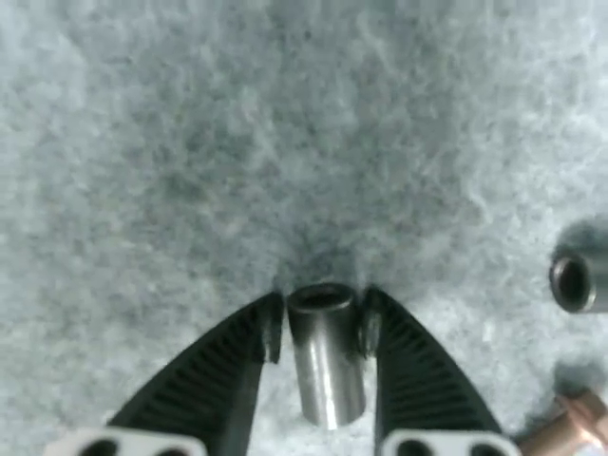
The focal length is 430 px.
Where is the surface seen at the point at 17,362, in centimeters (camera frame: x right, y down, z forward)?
(-8.1, 3.6, 11.6)

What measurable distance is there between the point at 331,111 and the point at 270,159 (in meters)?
0.019

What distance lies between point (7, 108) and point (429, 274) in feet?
0.370

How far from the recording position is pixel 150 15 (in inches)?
3.87

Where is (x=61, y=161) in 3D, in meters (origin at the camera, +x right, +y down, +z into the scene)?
(-0.062, -0.016, 0.105)

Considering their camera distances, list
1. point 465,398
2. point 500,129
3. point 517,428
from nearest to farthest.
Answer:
point 465,398
point 500,129
point 517,428

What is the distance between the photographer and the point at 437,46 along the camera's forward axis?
4.10 inches

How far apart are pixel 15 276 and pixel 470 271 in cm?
12.1

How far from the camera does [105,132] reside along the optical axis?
0.104 meters

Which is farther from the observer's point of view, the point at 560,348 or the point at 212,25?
the point at 560,348

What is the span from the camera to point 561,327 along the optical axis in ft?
0.411

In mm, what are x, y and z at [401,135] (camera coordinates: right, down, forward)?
(22, -24, 109)

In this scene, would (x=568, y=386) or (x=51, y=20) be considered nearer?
(x=51, y=20)

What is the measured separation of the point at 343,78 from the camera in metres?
0.105

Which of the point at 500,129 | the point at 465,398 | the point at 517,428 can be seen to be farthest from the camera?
the point at 517,428

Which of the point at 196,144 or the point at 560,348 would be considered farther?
the point at 560,348

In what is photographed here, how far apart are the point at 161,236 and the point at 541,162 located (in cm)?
10.1

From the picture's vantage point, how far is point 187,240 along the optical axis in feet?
0.367

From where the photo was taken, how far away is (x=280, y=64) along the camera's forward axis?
0.337ft

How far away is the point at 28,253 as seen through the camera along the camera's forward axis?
10.9 centimetres

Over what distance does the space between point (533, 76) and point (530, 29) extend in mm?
11

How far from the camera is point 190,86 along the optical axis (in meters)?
0.103
